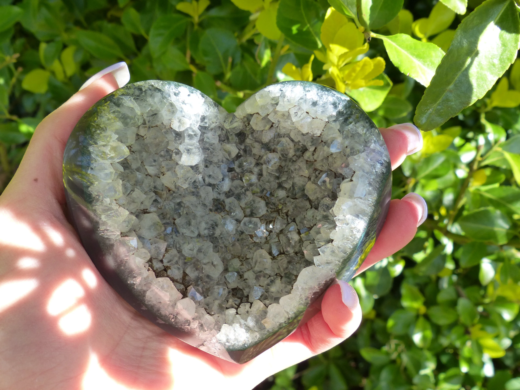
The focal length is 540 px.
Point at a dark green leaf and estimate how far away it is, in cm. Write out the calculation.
Pixel: (487, 226)
Endpoints: (458, 219), (513, 232)
Apparent size = sqrt((513 - 458)**2 + (232 - 219)**2) = 57 px
Physical size ~ 2.8 cm
Distance from the camera = focal length * physical size / apparent size = 540 * 2.8 / 57 = 26.5 cm
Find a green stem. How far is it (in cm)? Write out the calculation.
Pixel: (464, 187)
Endpoints: (449, 225), (481, 145)
Apparent size = sqrt((481 - 449)**2 + (225 - 145)**2) = 86 px
Physical size ~ 4.6 cm
Distance from the camera = focal length * physical size / apparent size = 540 * 4.6 / 86 = 28.9 cm
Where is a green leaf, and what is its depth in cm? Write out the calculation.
Pixel: (413, 56)
Endpoints: (376, 34), (435, 70)
Apparent size = sqrt((435 - 376)**2 + (70 - 34)**2) = 69 px
Physical size ~ 2.6 cm
Distance from the camera = focal length * physical size / apparent size = 540 * 2.6 / 69 = 20.3 cm
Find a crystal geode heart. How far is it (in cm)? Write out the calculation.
Pixel: (227, 205)
Endpoints: (68, 203), (386, 208)
Apparent size = sqrt((386 - 68)**2 + (208 - 203)**2) = 318 px
Physical size ~ 13.1 cm
Distance from the camera = focal length * physical size / apparent size = 540 * 13.1 / 318 = 22.2 cm
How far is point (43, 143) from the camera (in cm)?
23.1
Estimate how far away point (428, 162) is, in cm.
26.7
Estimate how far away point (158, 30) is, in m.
0.254
